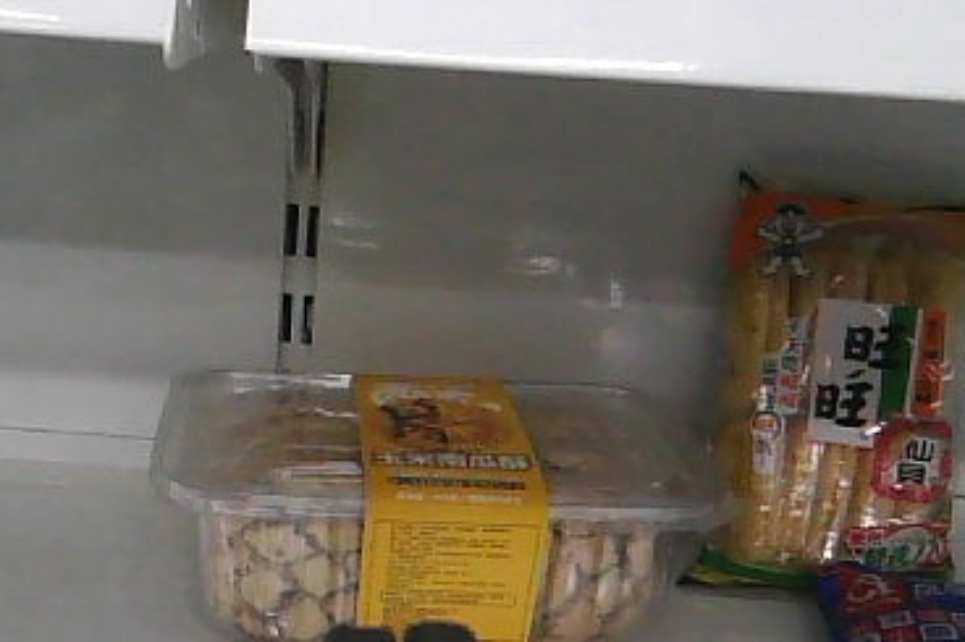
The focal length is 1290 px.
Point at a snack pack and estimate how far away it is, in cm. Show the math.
Pixel: (837, 462)
Edges: (831, 562), (870, 205)
Size in the image = sqrt((870 - 831)^2 + (562 - 205)^2) = 359 px
Real size ≈ 17.7 cm
Distance = focal length * real size / size in the image = 1290 * 17.7 / 359 = 63.6 cm
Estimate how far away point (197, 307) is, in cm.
70.3
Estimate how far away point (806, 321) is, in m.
0.63
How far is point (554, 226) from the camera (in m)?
0.68
